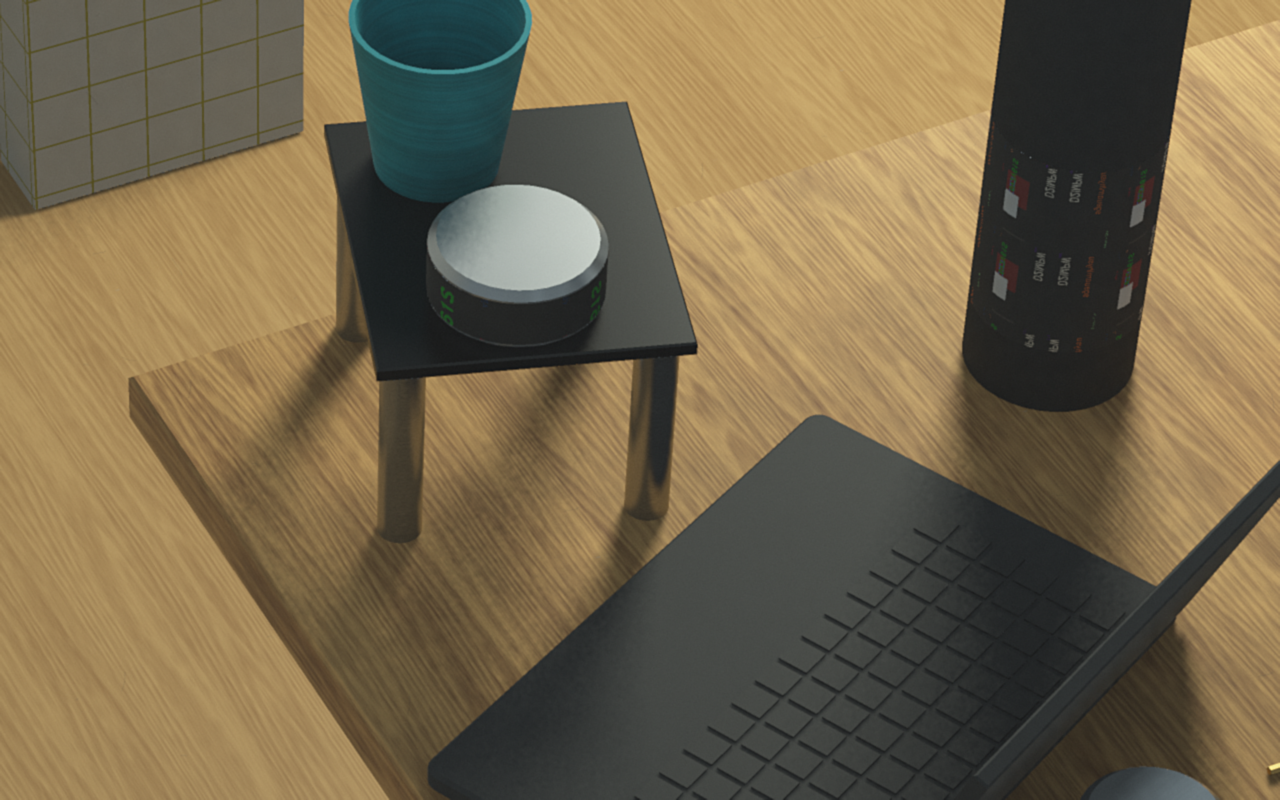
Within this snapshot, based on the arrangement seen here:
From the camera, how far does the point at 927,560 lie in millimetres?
2276

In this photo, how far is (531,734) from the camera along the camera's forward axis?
2.177 metres

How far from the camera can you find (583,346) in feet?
7.272

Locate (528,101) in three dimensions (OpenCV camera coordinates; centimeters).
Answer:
(-8.9, -23.9, 379.9)

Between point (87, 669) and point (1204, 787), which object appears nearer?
point (1204, 787)

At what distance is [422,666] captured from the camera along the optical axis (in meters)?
2.223

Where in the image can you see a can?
(517, 265)

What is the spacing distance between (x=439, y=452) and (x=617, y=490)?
3.57 inches

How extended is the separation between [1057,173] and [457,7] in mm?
301

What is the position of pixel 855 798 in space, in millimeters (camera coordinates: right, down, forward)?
(98, 181, 2155)

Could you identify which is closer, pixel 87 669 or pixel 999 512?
pixel 999 512

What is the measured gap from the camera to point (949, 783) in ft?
7.103

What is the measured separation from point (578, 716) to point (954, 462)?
0.270m

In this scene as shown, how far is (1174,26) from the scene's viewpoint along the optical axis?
223.6 centimetres

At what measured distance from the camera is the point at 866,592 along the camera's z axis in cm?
225.6

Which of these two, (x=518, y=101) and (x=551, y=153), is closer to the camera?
(x=551, y=153)

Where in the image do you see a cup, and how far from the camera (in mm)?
(438, 89), 2229 mm

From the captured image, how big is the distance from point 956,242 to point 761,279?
0.109m

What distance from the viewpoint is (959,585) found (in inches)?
89.11
